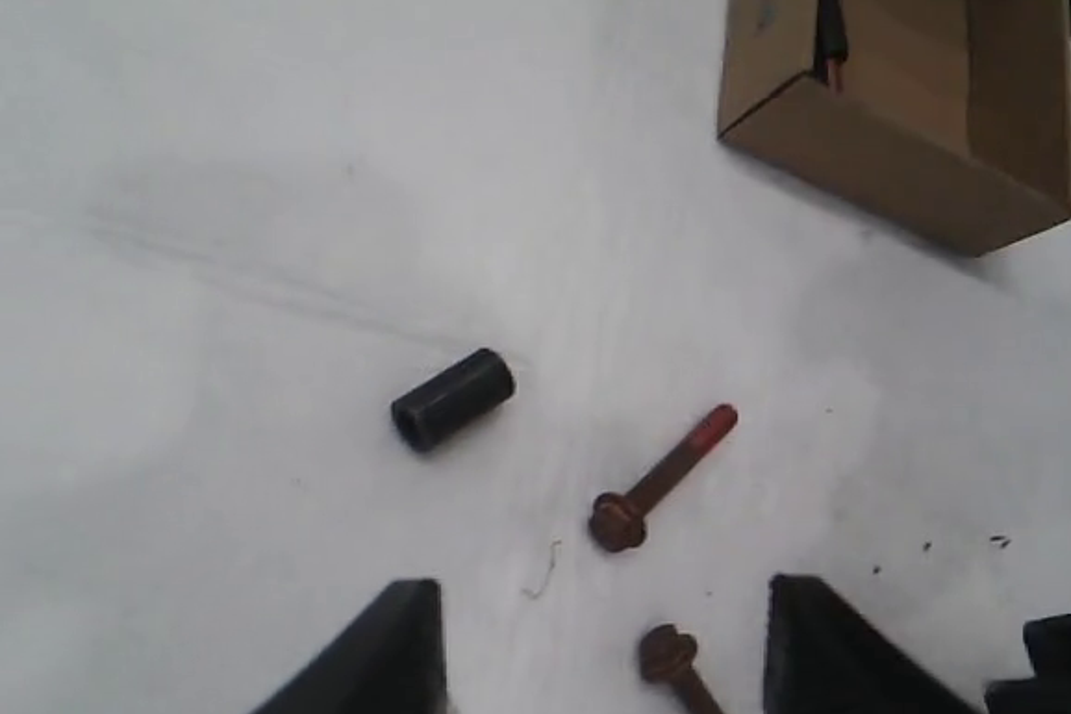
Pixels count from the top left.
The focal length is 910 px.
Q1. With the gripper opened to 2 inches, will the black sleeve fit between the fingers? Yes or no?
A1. yes

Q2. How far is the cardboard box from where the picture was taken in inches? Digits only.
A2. 17

